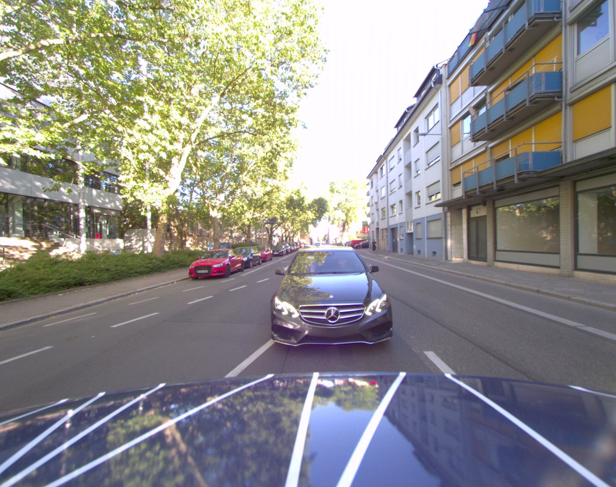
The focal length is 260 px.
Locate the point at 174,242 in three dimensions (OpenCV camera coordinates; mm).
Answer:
(-21913, -56, 43115)

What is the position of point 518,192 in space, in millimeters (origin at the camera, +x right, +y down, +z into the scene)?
(9077, -2173, 10693)

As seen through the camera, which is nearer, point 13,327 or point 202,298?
point 13,327

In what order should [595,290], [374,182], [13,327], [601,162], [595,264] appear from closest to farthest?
[13,327]
[601,162]
[595,290]
[595,264]
[374,182]

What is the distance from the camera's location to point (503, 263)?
12.0m

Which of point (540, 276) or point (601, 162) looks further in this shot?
point (540, 276)

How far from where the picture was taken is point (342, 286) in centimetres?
423

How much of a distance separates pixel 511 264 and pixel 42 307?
1738cm

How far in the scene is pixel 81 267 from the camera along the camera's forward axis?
11081mm

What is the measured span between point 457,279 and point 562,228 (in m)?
3.91

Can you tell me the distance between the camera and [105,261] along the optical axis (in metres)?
12.1

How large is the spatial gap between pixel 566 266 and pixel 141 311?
45.3ft

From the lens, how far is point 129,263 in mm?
12972

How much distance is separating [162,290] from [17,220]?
1857 cm

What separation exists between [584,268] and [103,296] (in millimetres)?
16281

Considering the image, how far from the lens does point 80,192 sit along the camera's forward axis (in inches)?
772

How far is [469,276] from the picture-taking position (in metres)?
10.9

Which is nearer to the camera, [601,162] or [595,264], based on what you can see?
[601,162]

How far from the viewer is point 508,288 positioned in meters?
8.42

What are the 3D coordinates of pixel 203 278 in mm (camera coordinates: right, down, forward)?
(-4772, 1587, 11938)

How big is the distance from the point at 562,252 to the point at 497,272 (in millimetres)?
2817

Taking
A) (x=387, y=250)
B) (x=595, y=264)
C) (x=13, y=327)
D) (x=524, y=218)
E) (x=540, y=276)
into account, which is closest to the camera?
(x=13, y=327)

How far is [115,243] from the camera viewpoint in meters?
27.7
